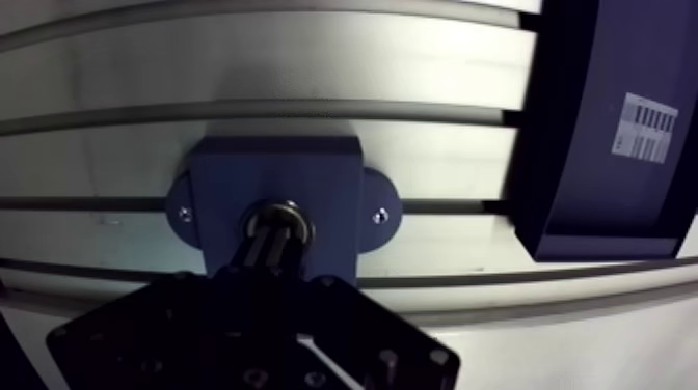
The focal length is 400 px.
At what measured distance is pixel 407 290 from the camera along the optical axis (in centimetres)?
23.0

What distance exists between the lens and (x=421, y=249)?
21.6 centimetres

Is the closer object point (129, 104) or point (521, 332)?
point (129, 104)

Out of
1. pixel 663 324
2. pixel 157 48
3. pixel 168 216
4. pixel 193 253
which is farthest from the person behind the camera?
pixel 663 324

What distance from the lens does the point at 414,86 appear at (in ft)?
0.57

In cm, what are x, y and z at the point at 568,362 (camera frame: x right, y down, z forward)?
(17.7, 12.4, 26.1)

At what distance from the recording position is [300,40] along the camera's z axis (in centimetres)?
16.2

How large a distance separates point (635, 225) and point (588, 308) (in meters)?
0.07

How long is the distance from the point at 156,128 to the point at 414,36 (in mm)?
129

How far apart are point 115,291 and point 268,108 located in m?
0.16

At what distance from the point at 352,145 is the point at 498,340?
0.17m

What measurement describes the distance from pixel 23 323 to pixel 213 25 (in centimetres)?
25.9

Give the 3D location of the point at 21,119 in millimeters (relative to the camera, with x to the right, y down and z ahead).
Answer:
(-190, -51, 172)

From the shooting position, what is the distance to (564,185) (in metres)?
0.19

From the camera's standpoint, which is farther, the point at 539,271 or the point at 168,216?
the point at 539,271

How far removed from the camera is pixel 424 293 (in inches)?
9.11

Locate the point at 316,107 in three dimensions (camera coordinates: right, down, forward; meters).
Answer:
(-0.013, -0.046, 0.182)

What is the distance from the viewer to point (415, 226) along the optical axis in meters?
0.21

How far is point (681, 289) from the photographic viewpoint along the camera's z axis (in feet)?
0.82

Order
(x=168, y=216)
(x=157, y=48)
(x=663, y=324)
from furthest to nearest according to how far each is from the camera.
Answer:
(x=663, y=324) > (x=168, y=216) > (x=157, y=48)

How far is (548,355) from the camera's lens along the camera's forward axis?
0.831 ft

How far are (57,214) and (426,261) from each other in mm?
223

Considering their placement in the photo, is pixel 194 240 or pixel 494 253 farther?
pixel 494 253
